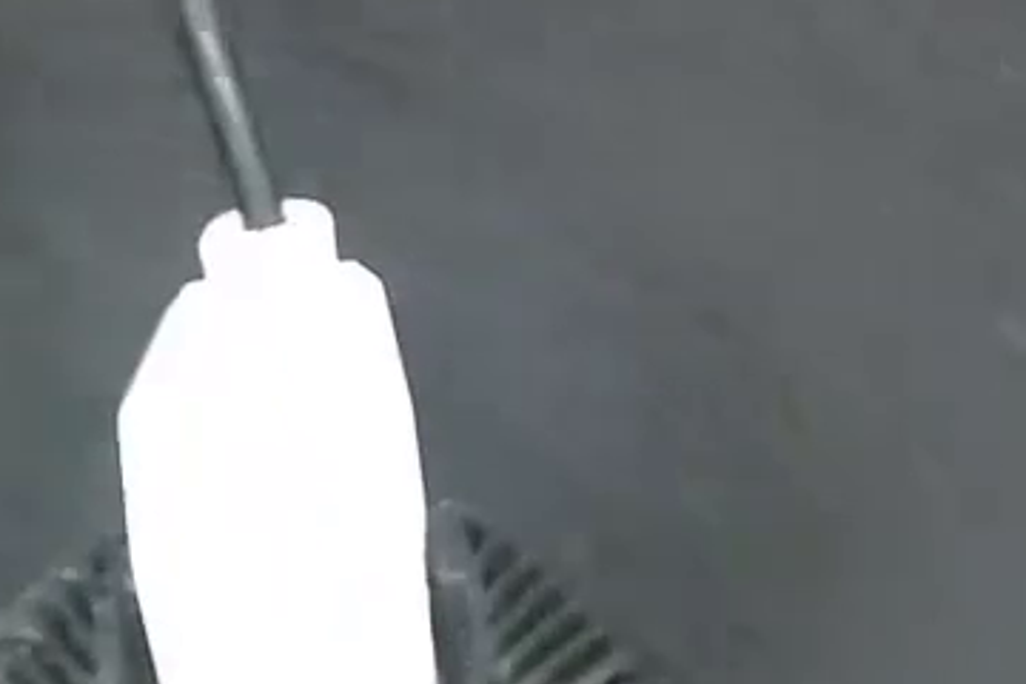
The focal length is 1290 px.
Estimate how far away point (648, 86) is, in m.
0.148
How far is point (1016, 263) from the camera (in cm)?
16.5
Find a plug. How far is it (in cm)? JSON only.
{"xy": [272, 540], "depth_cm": 11.0}
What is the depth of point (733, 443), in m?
0.166
